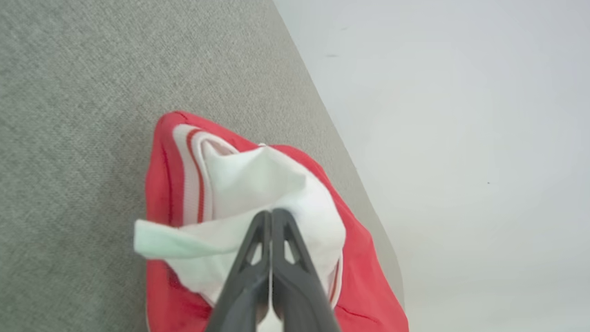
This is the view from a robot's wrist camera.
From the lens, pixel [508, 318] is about 41.6 in away.
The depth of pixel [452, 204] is 31.0 in.
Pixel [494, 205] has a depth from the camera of 30.5 in.
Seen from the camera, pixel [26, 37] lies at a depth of 4.7 in.
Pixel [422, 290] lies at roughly 40.4 in from the camera.
